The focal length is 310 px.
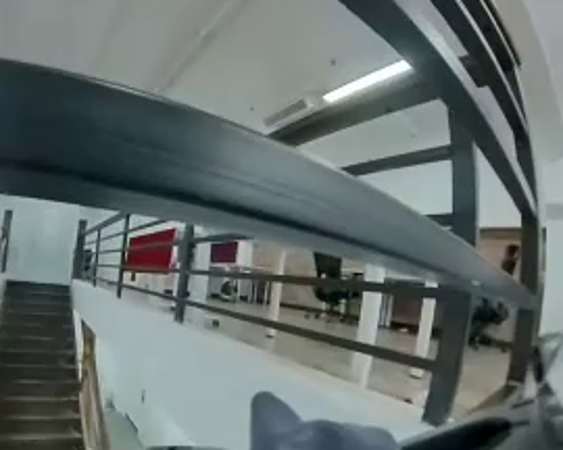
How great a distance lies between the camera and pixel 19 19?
3128 millimetres

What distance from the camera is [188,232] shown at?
5.927ft

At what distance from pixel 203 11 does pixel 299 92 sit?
1993 millimetres

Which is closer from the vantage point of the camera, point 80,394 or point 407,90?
point 407,90

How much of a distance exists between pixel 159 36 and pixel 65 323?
15.283 ft

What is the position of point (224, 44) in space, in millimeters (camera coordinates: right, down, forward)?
(-636, -2475, 4174)

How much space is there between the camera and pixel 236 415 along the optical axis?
107.0 centimetres

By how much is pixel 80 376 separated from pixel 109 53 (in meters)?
4.952

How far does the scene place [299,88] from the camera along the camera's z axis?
5.122m

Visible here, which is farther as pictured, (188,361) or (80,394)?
(80,394)

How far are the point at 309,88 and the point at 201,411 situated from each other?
4930mm

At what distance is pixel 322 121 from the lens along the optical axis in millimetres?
1184

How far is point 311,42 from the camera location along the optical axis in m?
4.119

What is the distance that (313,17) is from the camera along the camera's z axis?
369.4 cm

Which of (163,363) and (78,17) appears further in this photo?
(78,17)

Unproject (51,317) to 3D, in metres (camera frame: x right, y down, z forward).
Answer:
(-3.659, 1.416, 4.022)

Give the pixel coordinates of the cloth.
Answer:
(317, 440)

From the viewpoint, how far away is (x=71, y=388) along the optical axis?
10.547ft
